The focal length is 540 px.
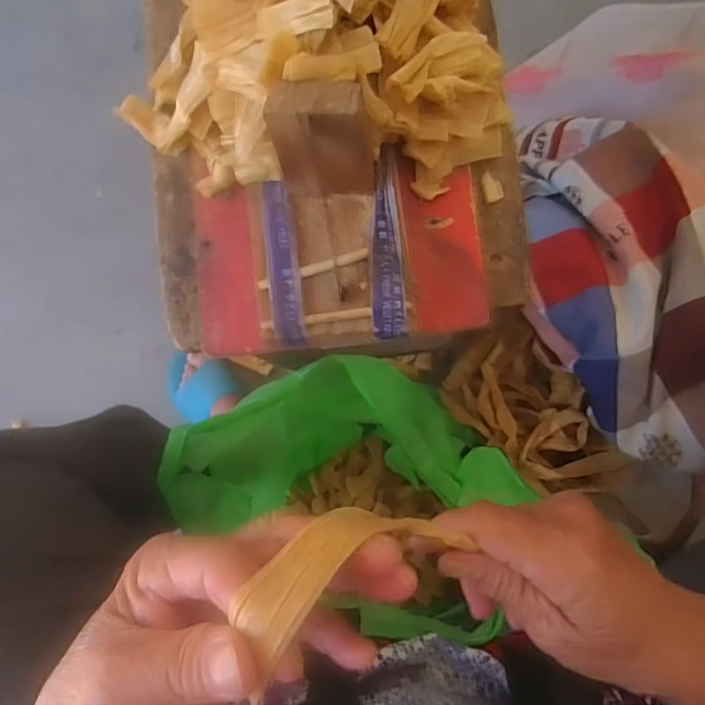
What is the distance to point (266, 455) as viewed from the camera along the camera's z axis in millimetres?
636

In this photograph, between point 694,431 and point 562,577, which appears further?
point 694,431

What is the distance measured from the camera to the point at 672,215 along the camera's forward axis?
52.7 centimetres

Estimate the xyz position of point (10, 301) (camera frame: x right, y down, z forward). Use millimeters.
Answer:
(-541, -80, 857)

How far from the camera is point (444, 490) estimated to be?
560 mm

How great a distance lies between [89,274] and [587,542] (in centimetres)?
84.2

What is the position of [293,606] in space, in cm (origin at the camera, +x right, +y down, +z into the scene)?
(-1.9, 8.0, 17.0)

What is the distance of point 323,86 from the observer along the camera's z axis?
0.238 meters

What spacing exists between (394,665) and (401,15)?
35.1cm

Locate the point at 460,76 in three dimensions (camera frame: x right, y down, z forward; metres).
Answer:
(0.058, -0.148, 0.291)

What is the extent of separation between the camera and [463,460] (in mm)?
604

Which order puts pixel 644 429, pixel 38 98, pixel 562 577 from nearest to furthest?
pixel 562 577 < pixel 644 429 < pixel 38 98

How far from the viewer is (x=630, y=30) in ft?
2.379

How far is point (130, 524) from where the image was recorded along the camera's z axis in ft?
1.418

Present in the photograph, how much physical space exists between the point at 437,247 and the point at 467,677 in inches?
9.38

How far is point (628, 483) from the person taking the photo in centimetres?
63.3

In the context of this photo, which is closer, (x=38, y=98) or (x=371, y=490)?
(x=371, y=490)

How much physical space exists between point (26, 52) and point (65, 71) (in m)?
0.072

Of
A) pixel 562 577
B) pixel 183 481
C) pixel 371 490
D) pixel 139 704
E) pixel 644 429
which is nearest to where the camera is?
pixel 139 704

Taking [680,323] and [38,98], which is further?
[38,98]

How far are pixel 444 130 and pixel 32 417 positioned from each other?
801 mm

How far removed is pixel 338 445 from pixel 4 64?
2.673 ft

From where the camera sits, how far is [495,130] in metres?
0.314
